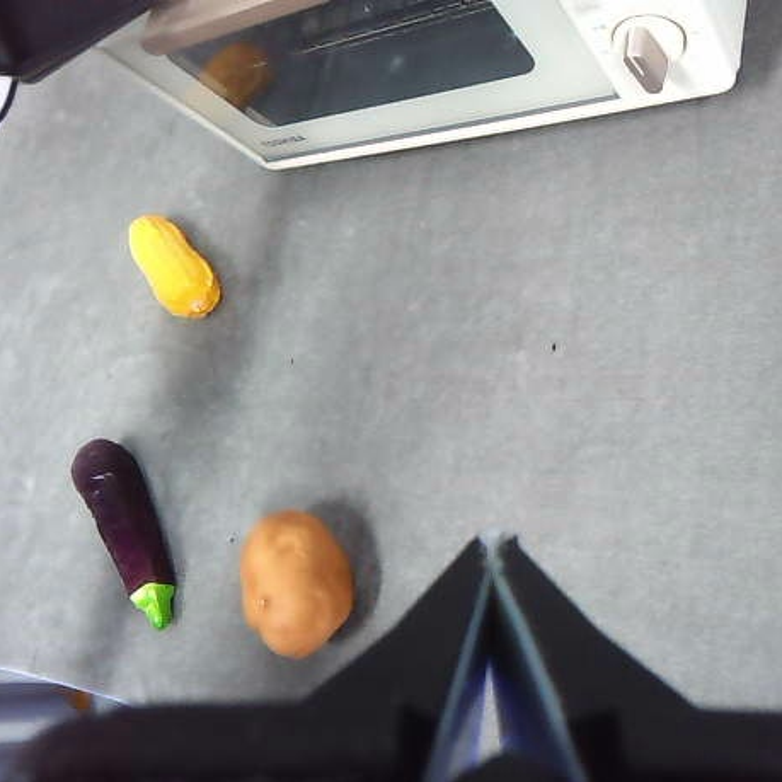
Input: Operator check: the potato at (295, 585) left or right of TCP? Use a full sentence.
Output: For alignment with the potato at (295, 585), the direction of travel is left.
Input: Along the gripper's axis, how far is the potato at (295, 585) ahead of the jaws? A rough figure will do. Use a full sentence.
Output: Along the tool axis, the potato at (295, 585) sits beyond the tool tip by 0.26 meters.
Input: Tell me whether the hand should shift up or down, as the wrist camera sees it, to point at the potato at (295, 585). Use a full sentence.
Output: To aim directly at the potato at (295, 585), the end effector must shift, in its own camera frame, down.
